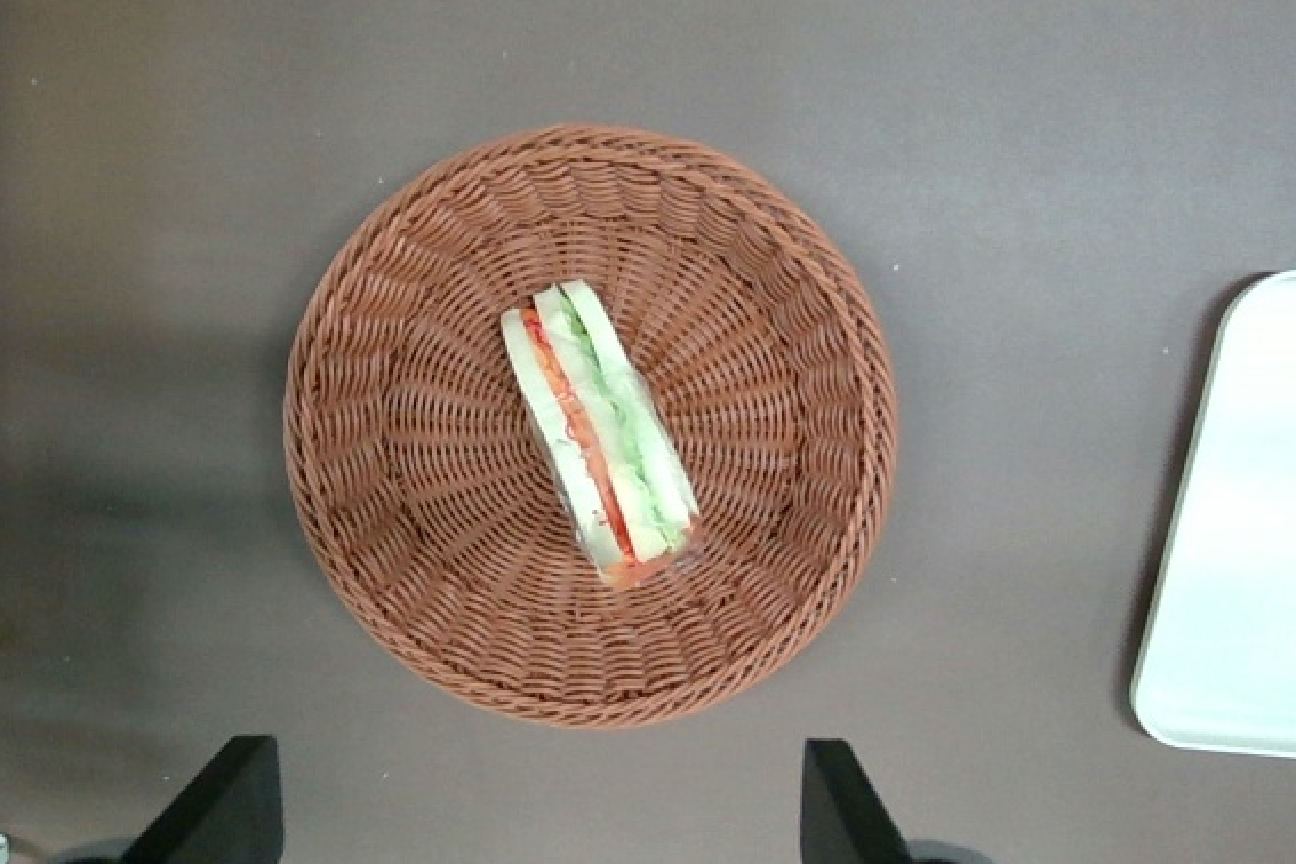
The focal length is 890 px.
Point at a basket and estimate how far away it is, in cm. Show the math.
Position in the image: (401, 568)
Edges: (284, 427), (894, 427)
Apparent span = 894 − 284 = 610 px
True span ≈ 29.3 cm
Depth = focal length × true span ÷ apparent span = 890 × 29.3 ÷ 610 = 42.7 cm
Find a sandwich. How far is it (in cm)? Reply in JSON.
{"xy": [600, 430], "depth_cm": 38.4}
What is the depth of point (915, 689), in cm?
50.7
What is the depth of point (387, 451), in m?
0.478
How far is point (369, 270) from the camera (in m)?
0.416
